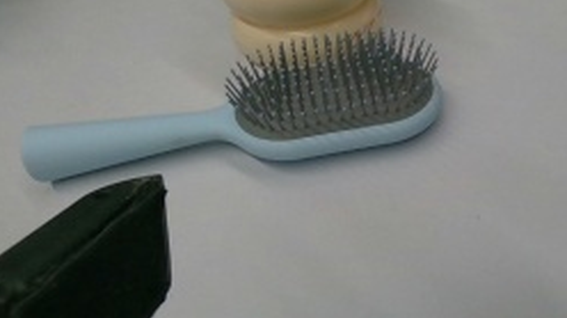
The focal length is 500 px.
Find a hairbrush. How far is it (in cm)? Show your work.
Position in the image: (334, 92)
Edges: (21, 148), (433, 75)
Span in the image = √((433 - 21)² + (148 - 75)²) = 418 px
Real span ≈ 22.1 cm
Depth = focal length · real span / span in the image = 500 · 22.1 / 418 = 26.4 cm
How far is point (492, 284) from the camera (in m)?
0.201
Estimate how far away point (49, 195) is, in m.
0.264
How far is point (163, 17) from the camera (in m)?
0.395
